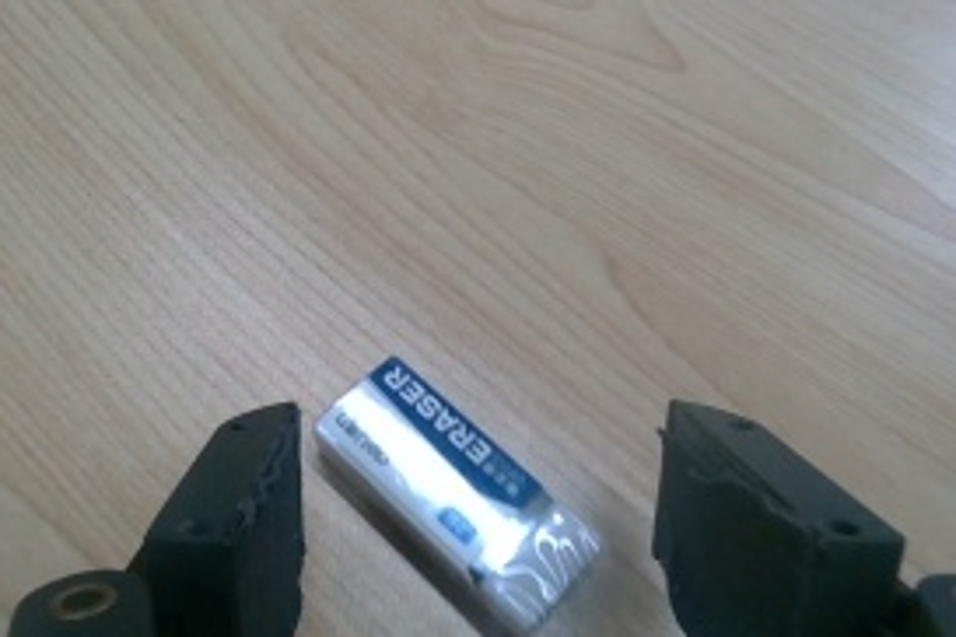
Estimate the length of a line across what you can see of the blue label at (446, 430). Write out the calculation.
Physical span ~ 3.0 cm
Edge pixels: (376, 369), (526, 500)
Apparent span = sqrt((526 - 376)**2 + (500 - 369)**2) = 199 px
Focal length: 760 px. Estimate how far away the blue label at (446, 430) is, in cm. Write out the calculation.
Distance = focal length * physical span / apparent span = 760 * 3.0 / 199 = 11.5 cm
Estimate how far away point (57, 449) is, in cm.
12.4
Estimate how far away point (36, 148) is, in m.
0.15
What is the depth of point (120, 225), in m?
0.14
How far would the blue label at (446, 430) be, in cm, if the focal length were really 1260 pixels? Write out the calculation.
Distance = focal length * physical span / apparent span = 1260 * 3.0 / 199 = 19.0 cm
